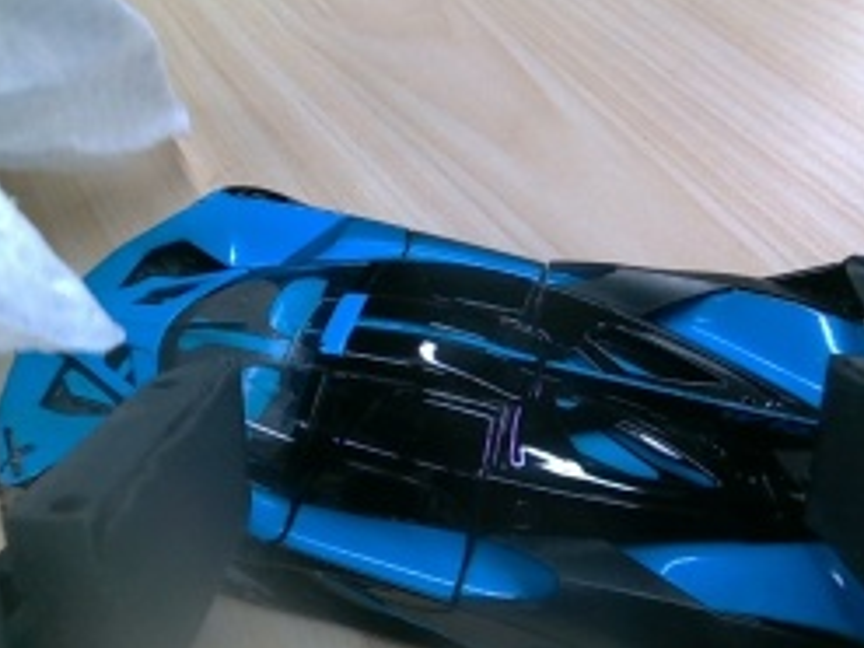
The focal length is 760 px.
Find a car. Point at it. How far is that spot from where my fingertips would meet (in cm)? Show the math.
Where the fingertips would meet: pixel (520, 397), depth ~ 11.2 cm
Car: pixel (529, 425), depth ~ 10.1 cm
Forward = object depth - fingertip depth = 10.1 - 11.2 = -1.1 cm
Right of the fingertips ~ 0.0 cm
Down from the fingertips ~ 0.3 cm
Straight-line distance = sqrt(forward**2 + right**2 + down**2) = sqrt((-1.1)**2 + 0.0**2 + 0.3**2) = 1.1 cm
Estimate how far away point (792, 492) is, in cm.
10.1
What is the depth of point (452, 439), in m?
0.101
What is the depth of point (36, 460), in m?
0.097
